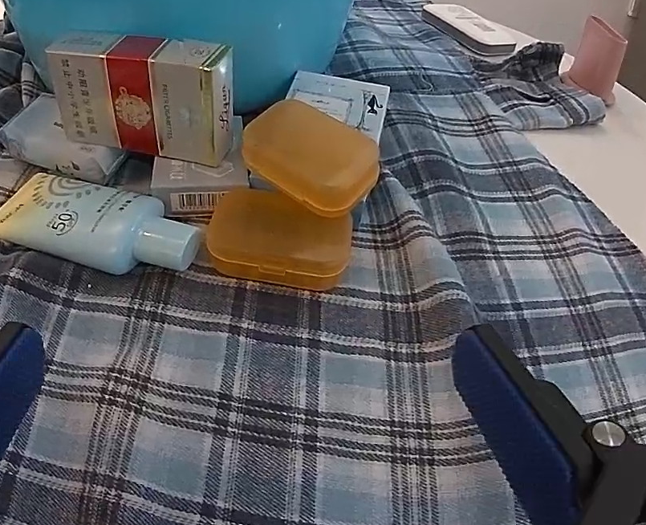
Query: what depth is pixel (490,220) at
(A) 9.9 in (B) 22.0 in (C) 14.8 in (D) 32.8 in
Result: A
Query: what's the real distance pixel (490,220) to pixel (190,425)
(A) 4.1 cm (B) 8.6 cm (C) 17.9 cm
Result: C
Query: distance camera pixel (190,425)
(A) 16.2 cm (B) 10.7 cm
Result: A
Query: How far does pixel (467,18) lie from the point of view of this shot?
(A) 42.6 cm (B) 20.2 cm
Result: A
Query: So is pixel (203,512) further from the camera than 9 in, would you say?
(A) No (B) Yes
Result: A
